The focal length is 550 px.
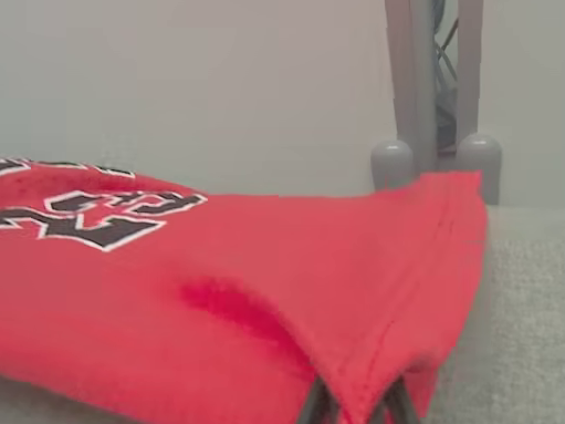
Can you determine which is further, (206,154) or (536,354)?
(206,154)

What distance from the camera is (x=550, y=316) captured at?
0.559 ft

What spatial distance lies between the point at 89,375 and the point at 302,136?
0.381 meters

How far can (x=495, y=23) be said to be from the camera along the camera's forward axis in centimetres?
41.7

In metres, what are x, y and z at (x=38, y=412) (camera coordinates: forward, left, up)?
(0.176, 0.079, -0.064)

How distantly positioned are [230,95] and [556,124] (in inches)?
10.76

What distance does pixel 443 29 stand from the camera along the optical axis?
0.429 m

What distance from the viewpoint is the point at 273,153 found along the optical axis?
528 mm

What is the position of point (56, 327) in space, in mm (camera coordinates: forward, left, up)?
(168, 67, -35)

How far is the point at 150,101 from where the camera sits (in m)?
0.537

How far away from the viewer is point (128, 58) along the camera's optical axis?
20.41 inches

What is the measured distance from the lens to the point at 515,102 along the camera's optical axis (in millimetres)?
441

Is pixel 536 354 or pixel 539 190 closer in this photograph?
pixel 536 354

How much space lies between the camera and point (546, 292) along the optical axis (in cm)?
18.0

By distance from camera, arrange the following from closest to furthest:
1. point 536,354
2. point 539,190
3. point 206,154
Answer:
1. point 536,354
2. point 539,190
3. point 206,154

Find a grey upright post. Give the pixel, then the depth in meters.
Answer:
(427,29), 0.432 meters

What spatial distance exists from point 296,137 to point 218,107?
7.3 cm

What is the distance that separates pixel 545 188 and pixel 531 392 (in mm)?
367
